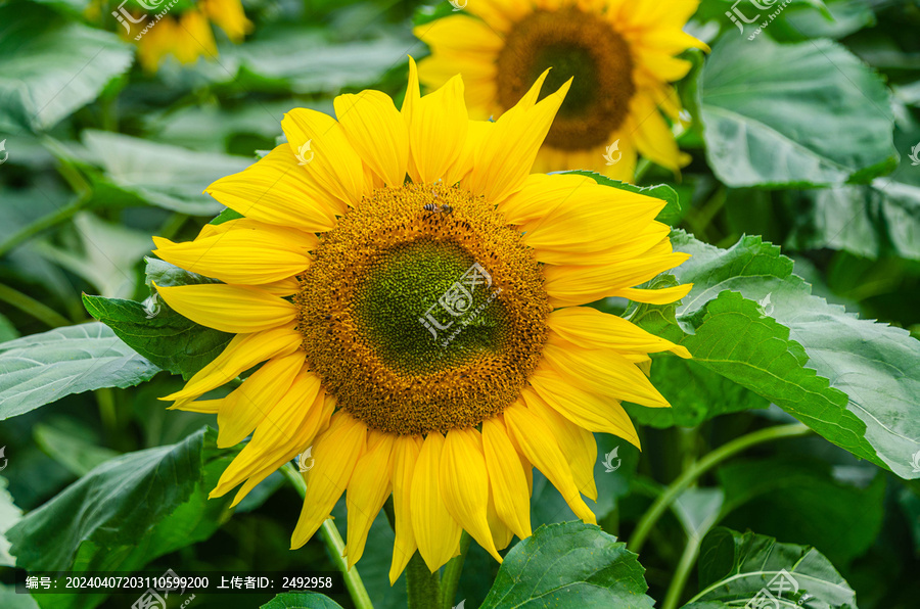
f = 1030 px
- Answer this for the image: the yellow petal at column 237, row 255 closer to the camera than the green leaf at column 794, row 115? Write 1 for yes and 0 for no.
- 1
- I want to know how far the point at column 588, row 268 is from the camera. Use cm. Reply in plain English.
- Somewhere near 48.0 centimetres.
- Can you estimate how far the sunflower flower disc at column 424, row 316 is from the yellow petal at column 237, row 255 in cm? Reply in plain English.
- About 9.2 centimetres, straight-line.
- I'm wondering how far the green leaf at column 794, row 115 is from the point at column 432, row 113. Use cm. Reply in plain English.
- Around 37.2 centimetres, point to point.
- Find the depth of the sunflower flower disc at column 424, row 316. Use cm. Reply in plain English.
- I'd say 49.5 centimetres.
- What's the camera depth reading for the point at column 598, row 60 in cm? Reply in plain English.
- Roughly 71.0 centimetres from the viewpoint.
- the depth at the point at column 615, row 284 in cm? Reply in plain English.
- Roughly 47.2 centimetres.
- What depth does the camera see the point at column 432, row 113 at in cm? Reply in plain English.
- Close to 48.9 centimetres.
